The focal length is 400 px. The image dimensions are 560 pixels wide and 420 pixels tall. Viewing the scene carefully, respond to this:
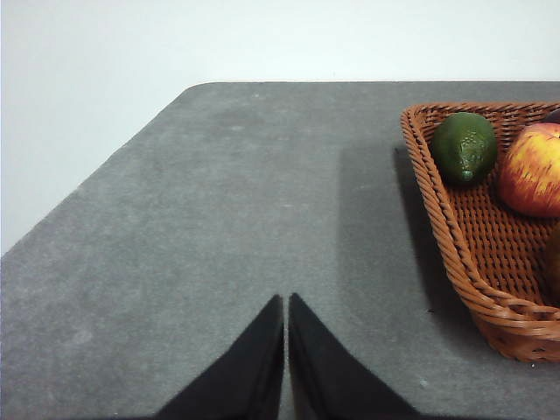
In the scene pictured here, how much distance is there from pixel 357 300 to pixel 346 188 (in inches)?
5.86

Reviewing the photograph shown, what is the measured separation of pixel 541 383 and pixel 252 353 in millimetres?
208

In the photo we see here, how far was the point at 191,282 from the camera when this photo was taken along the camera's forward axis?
29.4 cm

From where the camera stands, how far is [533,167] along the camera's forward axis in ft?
0.970

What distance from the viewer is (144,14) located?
26.41 inches

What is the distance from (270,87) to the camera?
2.277 feet

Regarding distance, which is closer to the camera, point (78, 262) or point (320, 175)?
point (78, 262)

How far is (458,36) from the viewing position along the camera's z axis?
636 millimetres

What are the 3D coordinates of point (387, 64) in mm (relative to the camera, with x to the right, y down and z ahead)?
(168, -246, 669)

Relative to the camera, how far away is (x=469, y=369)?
0.228 m

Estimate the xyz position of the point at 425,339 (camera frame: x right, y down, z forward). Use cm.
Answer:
(8.6, 7.9, 24.6)

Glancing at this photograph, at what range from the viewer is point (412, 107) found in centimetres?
40.7

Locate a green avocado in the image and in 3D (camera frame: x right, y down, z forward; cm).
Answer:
(464,147), at (15.3, -5.4, 34.4)

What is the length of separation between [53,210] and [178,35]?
0.425 m

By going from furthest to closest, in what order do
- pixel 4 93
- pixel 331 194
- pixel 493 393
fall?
pixel 4 93 > pixel 331 194 > pixel 493 393

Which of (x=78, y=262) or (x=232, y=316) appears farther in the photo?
(x=78, y=262)

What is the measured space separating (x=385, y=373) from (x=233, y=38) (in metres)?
0.605

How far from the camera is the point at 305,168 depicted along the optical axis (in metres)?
0.435
